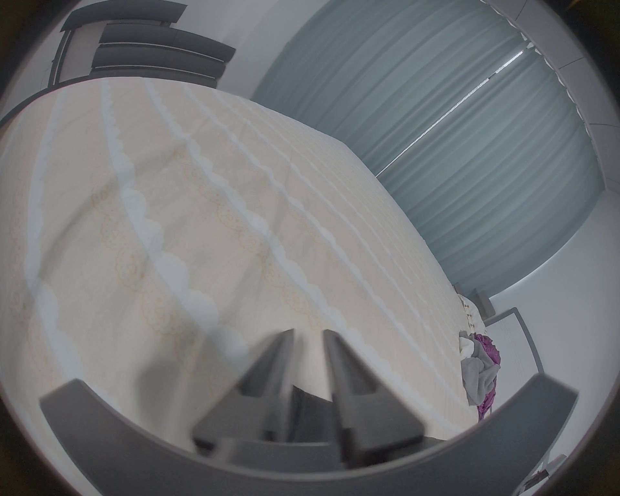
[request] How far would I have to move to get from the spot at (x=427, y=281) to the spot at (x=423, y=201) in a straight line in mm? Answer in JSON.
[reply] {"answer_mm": 1052}
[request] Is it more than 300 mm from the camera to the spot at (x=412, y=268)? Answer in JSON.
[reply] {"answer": true}
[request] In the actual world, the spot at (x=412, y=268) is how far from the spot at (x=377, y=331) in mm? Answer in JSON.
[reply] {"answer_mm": 305}
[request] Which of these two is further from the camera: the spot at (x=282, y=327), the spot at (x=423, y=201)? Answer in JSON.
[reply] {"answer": "spot at (x=423, y=201)"}
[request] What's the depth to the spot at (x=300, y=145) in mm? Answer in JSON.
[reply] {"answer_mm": 364}
